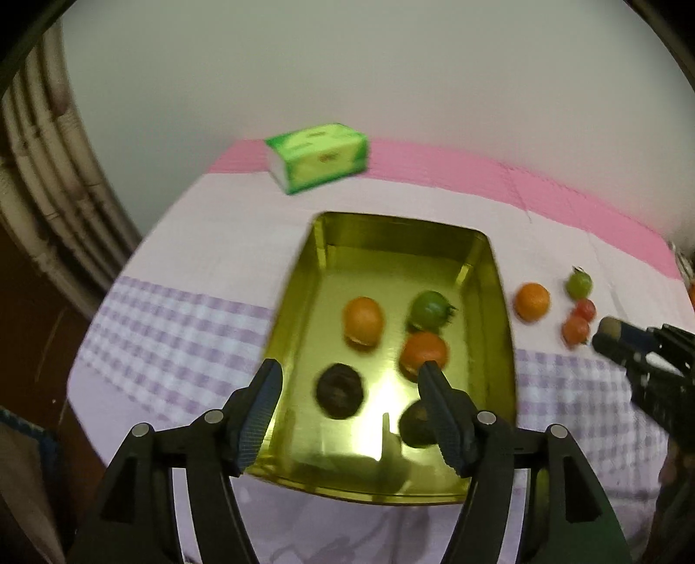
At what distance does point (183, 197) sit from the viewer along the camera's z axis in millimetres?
374

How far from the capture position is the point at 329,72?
0.35m

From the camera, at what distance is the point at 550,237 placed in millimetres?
308

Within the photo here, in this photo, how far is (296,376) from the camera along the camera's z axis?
208mm

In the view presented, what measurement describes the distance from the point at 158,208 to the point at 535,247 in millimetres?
1032

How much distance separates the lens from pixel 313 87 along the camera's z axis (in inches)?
15.13

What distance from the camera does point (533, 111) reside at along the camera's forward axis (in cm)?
31.0

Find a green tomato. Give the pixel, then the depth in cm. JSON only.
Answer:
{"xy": [430, 308], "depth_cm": 20.9}

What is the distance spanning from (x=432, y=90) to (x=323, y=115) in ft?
0.69

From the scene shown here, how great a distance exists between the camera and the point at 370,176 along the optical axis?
38.0 cm

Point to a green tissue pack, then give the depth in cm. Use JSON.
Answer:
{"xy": [317, 163], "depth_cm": 33.3}

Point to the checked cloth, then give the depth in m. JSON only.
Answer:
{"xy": [183, 343], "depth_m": 0.224}

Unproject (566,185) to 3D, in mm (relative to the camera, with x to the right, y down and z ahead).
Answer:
(467, -233, 395)

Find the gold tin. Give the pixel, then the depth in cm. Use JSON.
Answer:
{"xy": [300, 300], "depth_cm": 23.6}

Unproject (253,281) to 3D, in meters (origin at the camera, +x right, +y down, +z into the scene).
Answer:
(-0.098, -0.012, 0.265)

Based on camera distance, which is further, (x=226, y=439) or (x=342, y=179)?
(x=342, y=179)

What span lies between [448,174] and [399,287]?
0.838 ft

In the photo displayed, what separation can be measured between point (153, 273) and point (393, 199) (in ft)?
1.10

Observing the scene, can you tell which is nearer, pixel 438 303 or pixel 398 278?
pixel 438 303

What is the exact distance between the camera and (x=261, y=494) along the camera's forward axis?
0.15 meters

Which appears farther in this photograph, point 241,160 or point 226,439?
point 241,160
